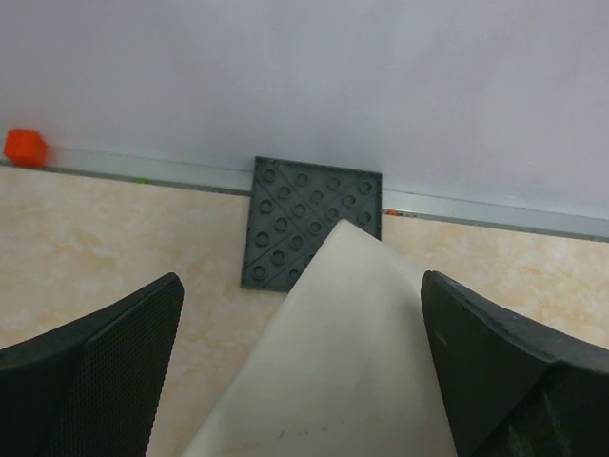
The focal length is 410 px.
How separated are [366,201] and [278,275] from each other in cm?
11.5

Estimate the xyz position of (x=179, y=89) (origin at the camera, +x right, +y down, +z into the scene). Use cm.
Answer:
(-9.6, -10.6, 31.4)

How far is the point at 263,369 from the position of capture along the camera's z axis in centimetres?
12.9

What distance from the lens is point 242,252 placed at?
38.1cm

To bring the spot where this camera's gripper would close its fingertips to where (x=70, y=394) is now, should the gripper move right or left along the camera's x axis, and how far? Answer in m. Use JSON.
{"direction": "left", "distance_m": 0.043}

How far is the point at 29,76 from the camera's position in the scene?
307 millimetres

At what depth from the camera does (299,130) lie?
35.6cm

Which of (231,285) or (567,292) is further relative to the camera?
(567,292)

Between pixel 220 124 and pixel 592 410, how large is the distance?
1.097ft

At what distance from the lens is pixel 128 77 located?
0.993 feet

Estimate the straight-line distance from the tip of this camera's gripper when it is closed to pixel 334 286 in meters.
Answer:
0.012

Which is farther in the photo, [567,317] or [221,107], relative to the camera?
[567,317]

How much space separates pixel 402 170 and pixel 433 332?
295 mm

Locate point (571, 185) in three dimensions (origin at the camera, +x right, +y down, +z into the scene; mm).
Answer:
(268, -43, 411)

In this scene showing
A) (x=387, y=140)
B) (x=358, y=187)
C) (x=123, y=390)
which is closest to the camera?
(x=123, y=390)

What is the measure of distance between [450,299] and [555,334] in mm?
33

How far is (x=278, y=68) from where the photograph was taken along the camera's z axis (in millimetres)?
286

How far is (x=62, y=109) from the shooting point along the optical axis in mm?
346

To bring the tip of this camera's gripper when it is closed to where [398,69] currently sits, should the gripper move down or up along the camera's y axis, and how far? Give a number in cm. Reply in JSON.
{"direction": "up", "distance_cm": 12.7}

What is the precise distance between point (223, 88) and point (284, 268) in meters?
0.163

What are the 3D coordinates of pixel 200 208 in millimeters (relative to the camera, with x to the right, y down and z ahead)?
(-98, -19, 388)

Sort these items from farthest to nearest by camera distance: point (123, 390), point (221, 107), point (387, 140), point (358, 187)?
point (358, 187) → point (387, 140) → point (221, 107) → point (123, 390)

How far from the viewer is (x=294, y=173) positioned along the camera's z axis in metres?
0.404

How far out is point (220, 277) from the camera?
371mm

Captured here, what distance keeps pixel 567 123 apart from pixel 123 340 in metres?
0.353

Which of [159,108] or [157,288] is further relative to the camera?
[159,108]

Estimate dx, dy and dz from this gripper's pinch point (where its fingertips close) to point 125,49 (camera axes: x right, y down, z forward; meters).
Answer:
(-0.121, -0.140, 0.127)
